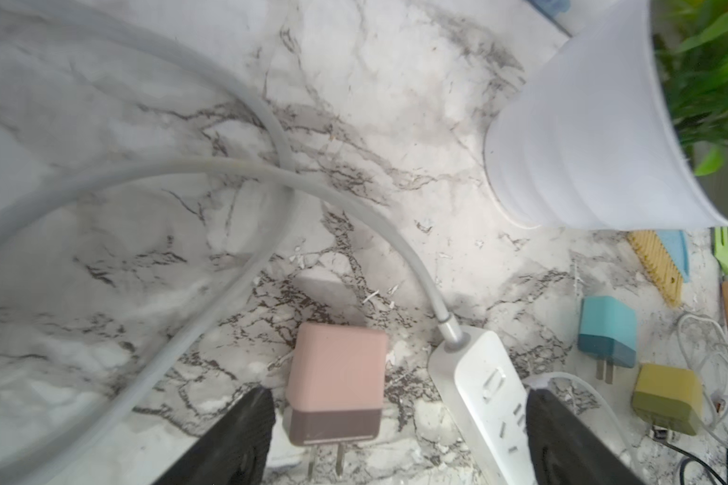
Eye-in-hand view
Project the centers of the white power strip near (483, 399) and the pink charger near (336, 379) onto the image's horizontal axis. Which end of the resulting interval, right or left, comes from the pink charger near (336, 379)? left
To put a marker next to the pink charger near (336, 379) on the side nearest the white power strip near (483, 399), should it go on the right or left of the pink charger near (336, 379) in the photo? right
